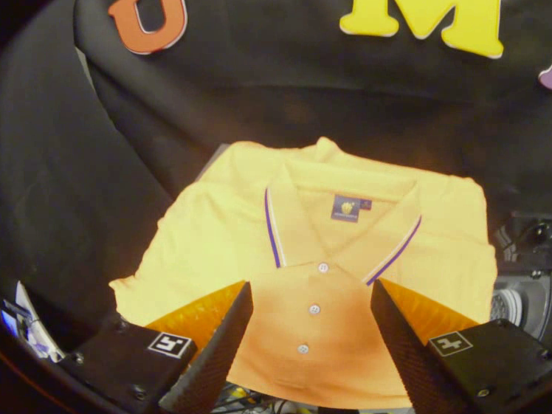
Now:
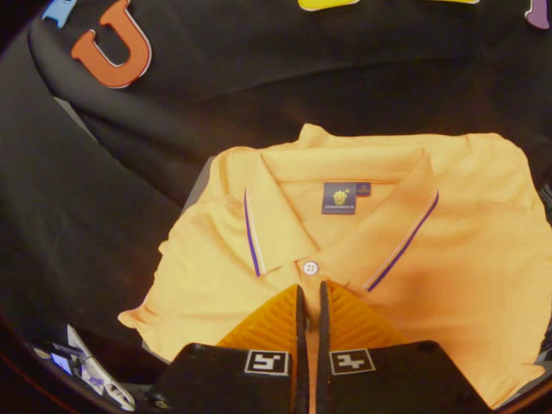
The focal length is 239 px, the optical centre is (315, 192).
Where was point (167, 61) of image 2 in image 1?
[196, 41]
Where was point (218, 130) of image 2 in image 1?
[220, 117]
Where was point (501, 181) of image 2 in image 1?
[466, 219]
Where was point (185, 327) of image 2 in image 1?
[179, 294]
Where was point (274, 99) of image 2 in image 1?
[281, 102]
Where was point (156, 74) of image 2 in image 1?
[181, 51]
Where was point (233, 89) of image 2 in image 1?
[247, 84]
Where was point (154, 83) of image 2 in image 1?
[175, 59]
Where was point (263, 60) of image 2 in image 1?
[285, 64]
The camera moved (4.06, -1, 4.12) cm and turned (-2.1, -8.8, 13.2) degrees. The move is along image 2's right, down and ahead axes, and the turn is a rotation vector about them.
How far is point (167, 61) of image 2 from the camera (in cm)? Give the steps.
Same point in image 1: (196, 41)
Lens distortion: too large to triangulate
Estimated depth ≈ 41.5 cm
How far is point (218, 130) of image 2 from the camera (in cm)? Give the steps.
Same point in image 1: (220, 117)
Lens distortion: too large to triangulate
Estimated depth ≈ 64.5 cm
